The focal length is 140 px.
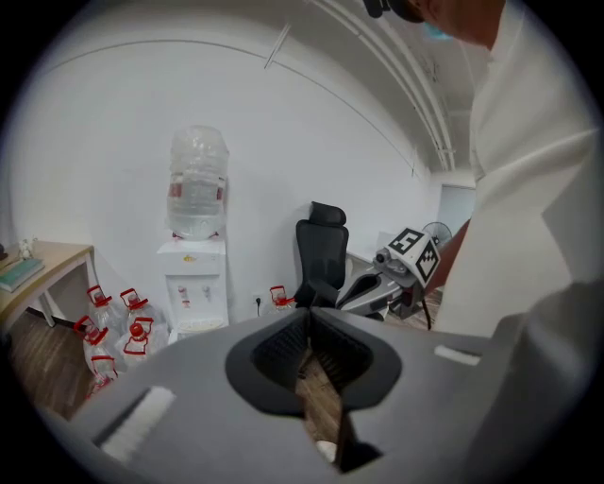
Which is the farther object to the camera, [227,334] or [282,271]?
[282,271]

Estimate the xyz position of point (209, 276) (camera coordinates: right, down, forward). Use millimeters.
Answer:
(-414, 159, 557)

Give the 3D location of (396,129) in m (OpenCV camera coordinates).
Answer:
(1.177, -1.407, 1.326)

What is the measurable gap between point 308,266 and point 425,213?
270.2cm

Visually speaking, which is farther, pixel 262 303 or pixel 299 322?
pixel 262 303

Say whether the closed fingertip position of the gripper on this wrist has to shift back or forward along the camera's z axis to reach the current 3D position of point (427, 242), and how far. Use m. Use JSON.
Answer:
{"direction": "forward", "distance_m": 0.071}

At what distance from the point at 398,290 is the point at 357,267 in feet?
3.974

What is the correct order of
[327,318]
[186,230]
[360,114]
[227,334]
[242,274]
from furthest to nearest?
[360,114] > [242,274] > [186,230] > [327,318] > [227,334]

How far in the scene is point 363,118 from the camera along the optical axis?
1.057 m

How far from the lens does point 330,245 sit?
3.493ft

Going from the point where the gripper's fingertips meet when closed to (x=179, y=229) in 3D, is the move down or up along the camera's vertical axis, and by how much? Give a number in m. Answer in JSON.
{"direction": "up", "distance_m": 0.103}

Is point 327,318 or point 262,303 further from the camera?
point 262,303

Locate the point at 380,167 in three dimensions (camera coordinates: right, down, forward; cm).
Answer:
(81.9, -77.2, 130.5)

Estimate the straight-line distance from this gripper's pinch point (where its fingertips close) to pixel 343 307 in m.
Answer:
0.118

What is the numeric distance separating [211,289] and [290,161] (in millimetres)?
883

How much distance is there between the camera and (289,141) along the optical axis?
835 mm

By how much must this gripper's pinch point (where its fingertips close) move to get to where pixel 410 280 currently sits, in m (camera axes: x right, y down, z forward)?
(0.156, 0.007, 0.075)

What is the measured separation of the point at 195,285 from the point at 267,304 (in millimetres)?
613

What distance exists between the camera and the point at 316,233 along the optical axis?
99.7 cm

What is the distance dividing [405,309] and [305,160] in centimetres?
100.7

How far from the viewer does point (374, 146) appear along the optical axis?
47.13 inches

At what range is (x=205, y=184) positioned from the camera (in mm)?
496

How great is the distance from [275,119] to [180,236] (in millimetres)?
879

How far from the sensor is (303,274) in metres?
0.937

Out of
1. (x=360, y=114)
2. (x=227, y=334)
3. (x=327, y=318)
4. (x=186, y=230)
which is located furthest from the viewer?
(x=360, y=114)

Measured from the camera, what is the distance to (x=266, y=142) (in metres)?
0.772

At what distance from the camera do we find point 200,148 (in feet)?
1.441
